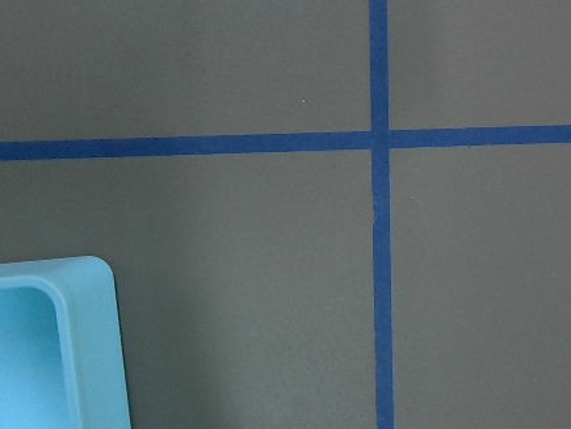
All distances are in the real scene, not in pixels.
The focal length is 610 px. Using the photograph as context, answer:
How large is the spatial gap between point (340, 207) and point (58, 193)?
0.505 ft

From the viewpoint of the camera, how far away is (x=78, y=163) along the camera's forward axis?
1.084 feet

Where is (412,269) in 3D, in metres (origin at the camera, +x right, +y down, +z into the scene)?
(0.072, 0.031, 0.341)

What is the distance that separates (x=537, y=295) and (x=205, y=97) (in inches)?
8.61

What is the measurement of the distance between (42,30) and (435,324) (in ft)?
0.881

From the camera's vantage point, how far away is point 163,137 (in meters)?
0.330

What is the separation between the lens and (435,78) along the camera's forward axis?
330 millimetres

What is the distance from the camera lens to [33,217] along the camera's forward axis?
333 millimetres

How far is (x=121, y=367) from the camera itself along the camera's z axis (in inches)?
13.06

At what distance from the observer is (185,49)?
32.5cm

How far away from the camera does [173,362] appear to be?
0.343 metres

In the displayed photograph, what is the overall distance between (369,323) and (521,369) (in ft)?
0.308

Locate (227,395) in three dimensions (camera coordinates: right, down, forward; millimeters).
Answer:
(-33, 102, 346)

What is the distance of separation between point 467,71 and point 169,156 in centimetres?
17.1

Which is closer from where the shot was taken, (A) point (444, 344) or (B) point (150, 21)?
(B) point (150, 21)

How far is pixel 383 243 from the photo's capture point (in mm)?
339

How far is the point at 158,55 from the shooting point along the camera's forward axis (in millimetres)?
325

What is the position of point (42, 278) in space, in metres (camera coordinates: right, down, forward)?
(-0.092, 0.024, 0.233)

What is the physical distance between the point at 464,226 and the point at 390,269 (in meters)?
0.048
